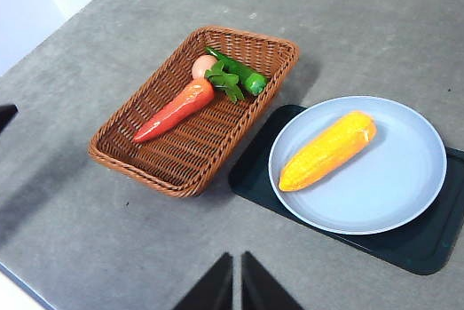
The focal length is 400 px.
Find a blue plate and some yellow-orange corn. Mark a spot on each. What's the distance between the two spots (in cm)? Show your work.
Blue plate: pixel (387, 186), depth ~ 45.8 cm
Yellow-orange corn: pixel (327, 150), depth ~ 46.1 cm
Difference across the image ~ 7.9 cm
Depth difference = 46.1 - 45.8 = 0.3 cm
Straight-line distance = sqrt(difference across the image**2 + depth difference**2) = sqrt(7.9**2 + 0.3**2) = 7.9 cm
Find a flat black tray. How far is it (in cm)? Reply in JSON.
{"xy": [442, 248], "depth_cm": 40.5}
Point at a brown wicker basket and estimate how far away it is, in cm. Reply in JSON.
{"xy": [169, 155], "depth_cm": 56.3}
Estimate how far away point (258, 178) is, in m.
0.511
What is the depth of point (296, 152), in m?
0.502
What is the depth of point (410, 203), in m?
0.435
